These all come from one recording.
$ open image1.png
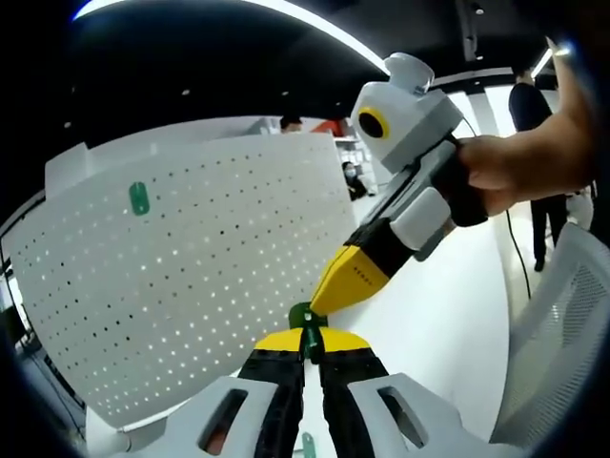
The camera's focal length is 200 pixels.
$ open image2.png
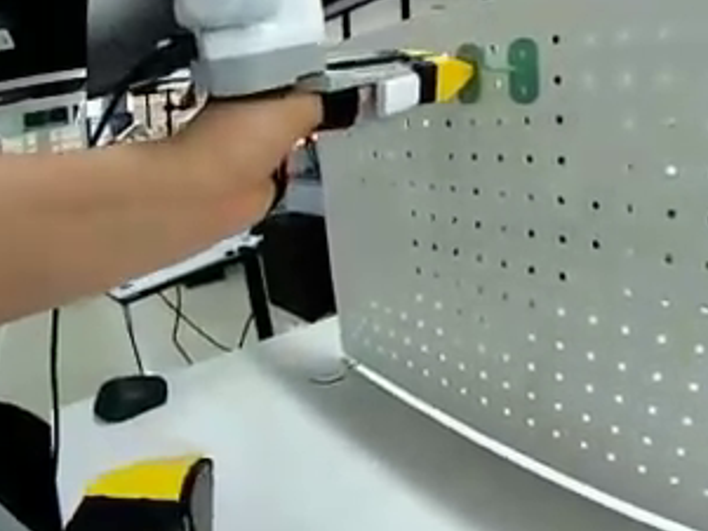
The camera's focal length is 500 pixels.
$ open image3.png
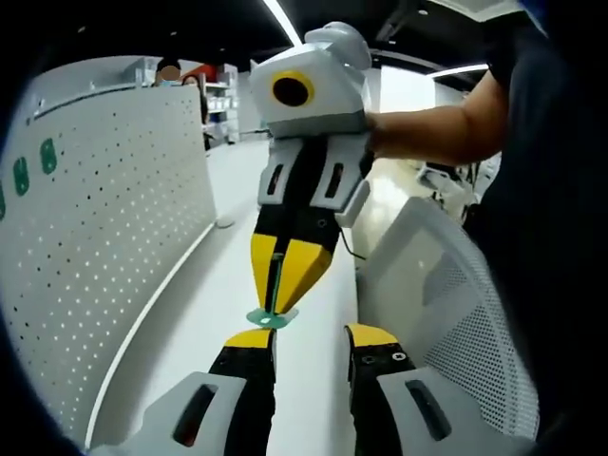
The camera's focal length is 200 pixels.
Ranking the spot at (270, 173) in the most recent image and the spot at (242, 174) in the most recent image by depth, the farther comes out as the spot at (242, 174) in the most recent image.
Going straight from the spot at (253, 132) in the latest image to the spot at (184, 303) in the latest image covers 2041 millimeters.
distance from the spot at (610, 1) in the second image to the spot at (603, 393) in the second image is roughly 254 millimeters
